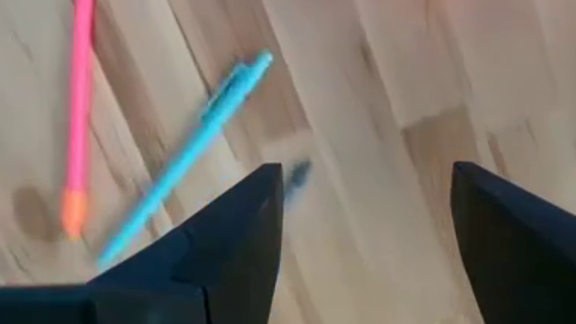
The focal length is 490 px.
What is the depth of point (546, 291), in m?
0.07
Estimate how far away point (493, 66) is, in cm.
26.9
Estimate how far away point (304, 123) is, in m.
0.26
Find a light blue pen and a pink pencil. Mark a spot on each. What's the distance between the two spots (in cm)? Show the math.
Light blue pen: pixel (245, 76), depth: about 25.4 cm
Pink pencil: pixel (76, 187), depth: about 25.2 cm
Difference in the image plane: about 10.4 cm
Depth difference = 25.4 - 25.2 = 0.2 cm
Straight-line distance = sqrt(difference in the image plane^2 + depth difference^2) = sqrt(10.4^2 + 0.2^2) = 10.4 cm
